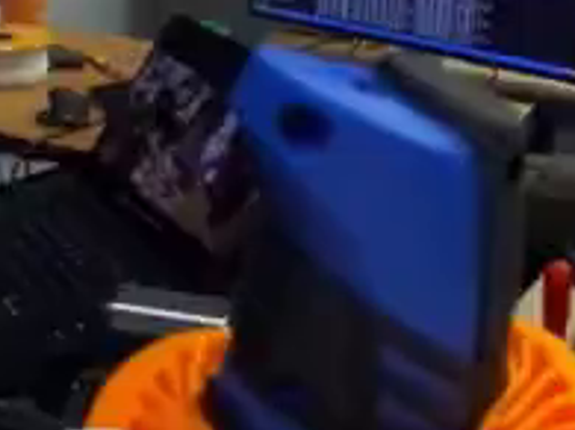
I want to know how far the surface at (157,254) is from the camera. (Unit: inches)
Close to 39.1 inches.

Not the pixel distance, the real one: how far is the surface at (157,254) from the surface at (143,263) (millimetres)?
That's roughly 18 millimetres.

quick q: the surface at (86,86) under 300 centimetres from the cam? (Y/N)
Y

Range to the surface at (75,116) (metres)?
1.656 metres, roughly.

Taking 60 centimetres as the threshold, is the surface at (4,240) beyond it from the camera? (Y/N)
Y

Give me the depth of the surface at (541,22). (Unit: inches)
The surface at (541,22) sits about 54.9 inches away.

